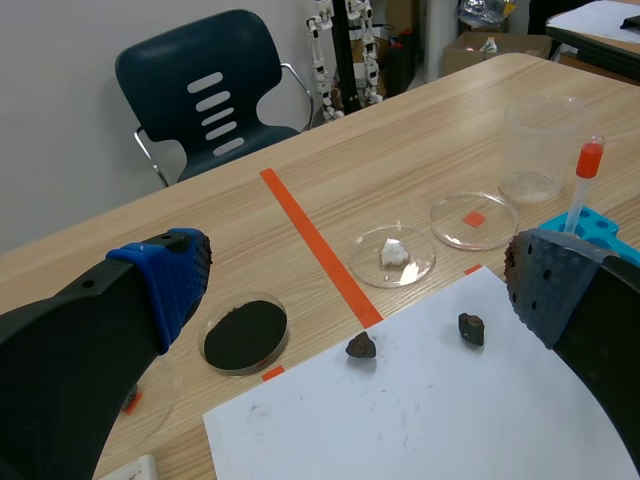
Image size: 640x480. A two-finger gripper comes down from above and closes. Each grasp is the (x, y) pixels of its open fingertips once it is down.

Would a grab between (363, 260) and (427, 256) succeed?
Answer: Yes

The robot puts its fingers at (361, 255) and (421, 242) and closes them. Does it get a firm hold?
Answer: Yes

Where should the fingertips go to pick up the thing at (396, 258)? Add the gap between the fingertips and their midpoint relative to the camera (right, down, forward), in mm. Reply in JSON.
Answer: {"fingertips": [[371, 257], [418, 253]], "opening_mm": 49, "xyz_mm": [75, 9, 414]}

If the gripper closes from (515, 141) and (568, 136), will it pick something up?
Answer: No

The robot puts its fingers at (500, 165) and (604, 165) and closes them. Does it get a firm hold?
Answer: No

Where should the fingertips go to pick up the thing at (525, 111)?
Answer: [[496, 133], [590, 139]]

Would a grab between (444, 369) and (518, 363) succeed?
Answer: No

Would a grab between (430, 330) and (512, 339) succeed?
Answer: Yes

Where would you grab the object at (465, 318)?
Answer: [[446, 334], [495, 334]]

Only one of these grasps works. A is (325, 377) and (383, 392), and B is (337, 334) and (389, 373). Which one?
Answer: B

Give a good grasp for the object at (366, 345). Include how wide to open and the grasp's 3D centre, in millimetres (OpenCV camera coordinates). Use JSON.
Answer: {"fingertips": [[336, 357], [387, 346]], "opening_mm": 45, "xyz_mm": [33, 91, 341]}

